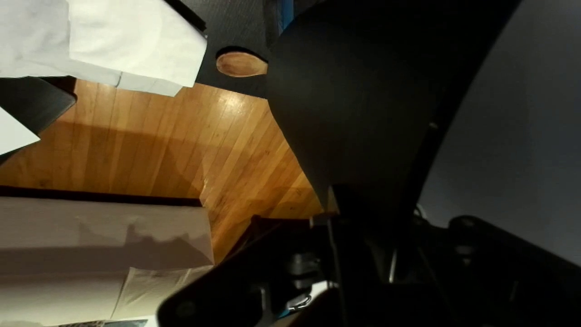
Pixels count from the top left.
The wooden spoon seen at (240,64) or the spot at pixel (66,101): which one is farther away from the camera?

spot at pixel (66,101)

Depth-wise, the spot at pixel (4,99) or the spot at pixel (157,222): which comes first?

spot at pixel (4,99)

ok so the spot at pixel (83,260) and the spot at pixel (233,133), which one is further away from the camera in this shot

spot at pixel (233,133)

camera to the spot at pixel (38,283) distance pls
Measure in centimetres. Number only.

123.5

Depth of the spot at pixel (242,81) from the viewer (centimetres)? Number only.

58.3

